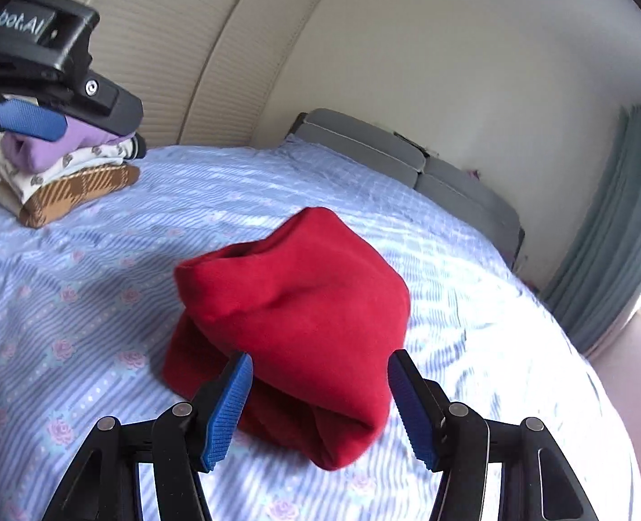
Looking at the point at (214, 326) and the point at (440, 399), the camera sits closer to the point at (440, 399).
The distance between the lens and the folded red garment at (298, 311) is 16.8 centimetres.
The distance of the point at (531, 164) from the folded red garment at (298, 311) is about 249.4 centimetres.
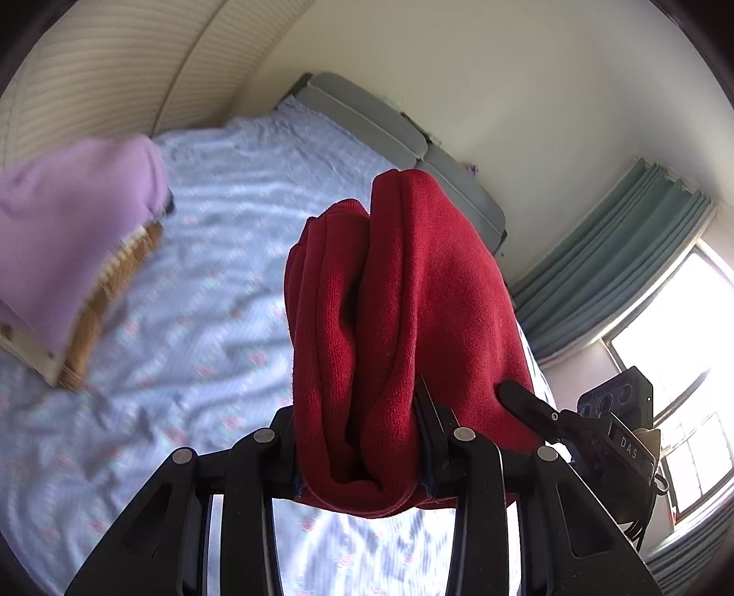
Looking at the point at (211, 97) and the bed at (220, 330), the camera sits closer to the bed at (220, 330).
The distance between the lens and the point at (262, 217) is 48.3 centimetres.
The distance of the point at (149, 199) from the point at (211, 97) is about 175.4 centimetres.
